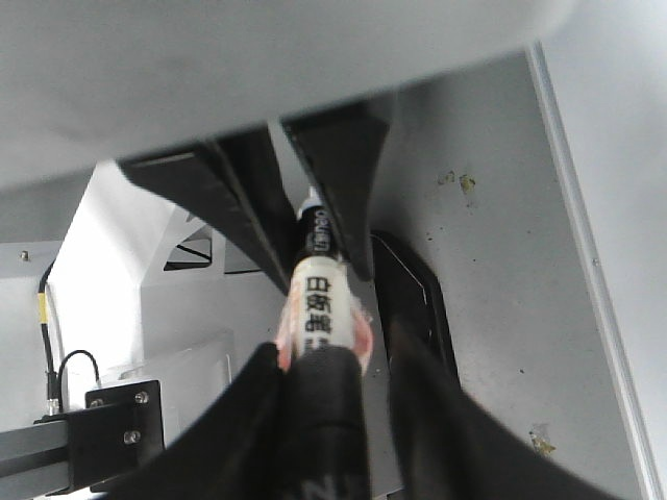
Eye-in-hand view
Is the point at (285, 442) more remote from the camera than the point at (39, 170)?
yes

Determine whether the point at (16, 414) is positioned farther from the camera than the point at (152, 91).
yes

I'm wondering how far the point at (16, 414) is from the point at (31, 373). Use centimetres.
That's roughly 4.1 cm.

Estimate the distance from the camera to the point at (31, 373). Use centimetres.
Roughly 53.4 cm from the viewpoint.

